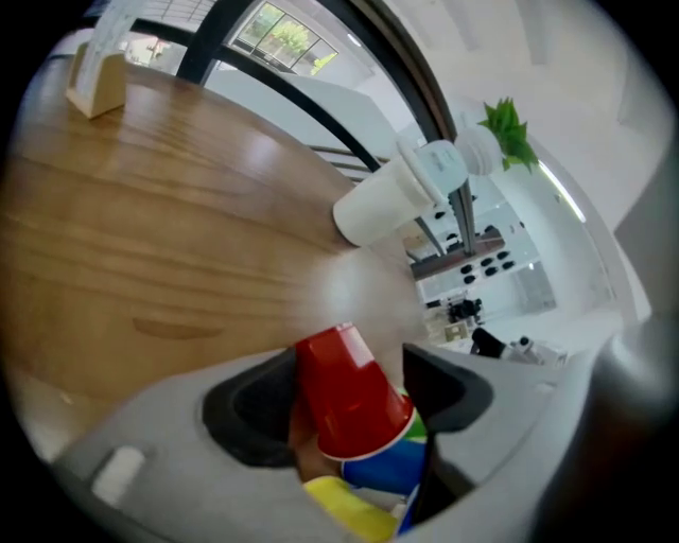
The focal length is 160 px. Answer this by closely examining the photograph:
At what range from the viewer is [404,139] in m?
0.131

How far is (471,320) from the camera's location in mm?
3715

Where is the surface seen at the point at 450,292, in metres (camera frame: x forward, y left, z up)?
(2.819, -2.019, -0.455)

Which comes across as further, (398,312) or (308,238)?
(398,312)

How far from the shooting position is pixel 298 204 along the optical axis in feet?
0.609

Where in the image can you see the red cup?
[350, 395]

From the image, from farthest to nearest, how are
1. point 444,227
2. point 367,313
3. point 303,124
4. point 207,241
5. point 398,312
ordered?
1. point 444,227
2. point 303,124
3. point 398,312
4. point 367,313
5. point 207,241

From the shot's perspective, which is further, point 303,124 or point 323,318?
point 303,124

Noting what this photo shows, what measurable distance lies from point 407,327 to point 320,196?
0.279 meters

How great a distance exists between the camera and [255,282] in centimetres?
11.5

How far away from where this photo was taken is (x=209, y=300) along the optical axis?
0.085 m

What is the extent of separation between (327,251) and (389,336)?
15.8 cm

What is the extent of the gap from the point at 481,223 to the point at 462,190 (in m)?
3.130

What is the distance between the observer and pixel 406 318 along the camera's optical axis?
0.300 meters

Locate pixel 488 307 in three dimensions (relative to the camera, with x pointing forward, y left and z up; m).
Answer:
(3.451, -3.819, -1.032)

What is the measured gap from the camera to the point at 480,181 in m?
2.627

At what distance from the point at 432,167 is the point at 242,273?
215 millimetres

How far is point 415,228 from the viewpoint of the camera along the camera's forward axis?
3058mm
